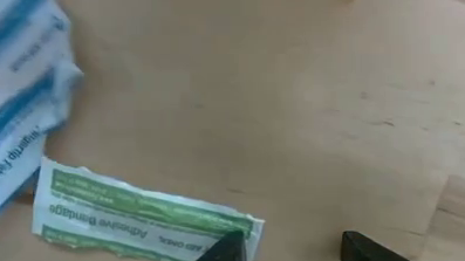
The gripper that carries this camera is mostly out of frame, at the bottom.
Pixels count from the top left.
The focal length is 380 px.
> Is the target, the green-printed packet @ <137, 222>, left or right of where the fingers are? Return JSON.
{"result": "left"}
> vertical offset of the green-printed packet @ <137, 222> from the tool axis in the gripper frame, in metres? Return JSON. Count down as positive.
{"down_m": -0.011}
